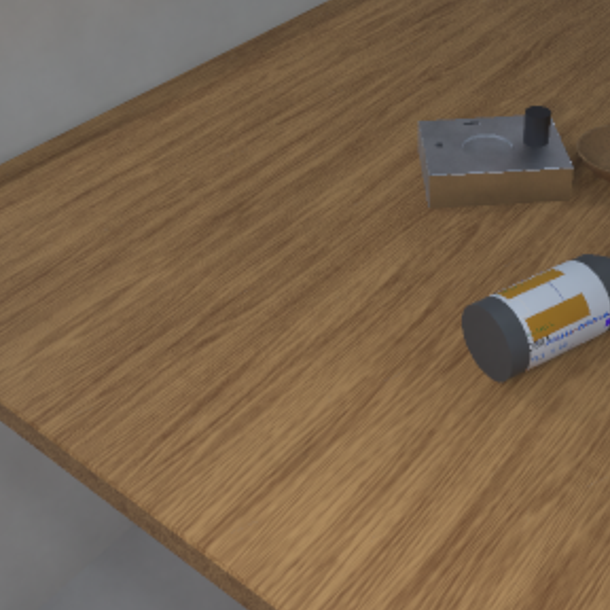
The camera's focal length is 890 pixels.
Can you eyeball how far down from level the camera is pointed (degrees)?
40
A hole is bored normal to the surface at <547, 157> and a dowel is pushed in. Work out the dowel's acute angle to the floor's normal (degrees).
2
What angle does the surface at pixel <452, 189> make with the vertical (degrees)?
0
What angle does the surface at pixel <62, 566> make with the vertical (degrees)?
0
